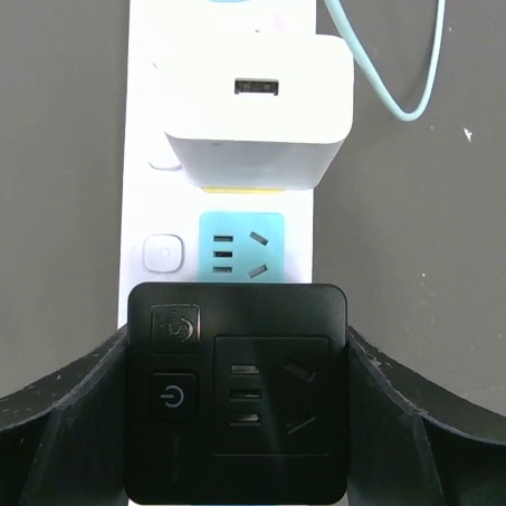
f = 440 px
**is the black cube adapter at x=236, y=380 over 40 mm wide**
yes

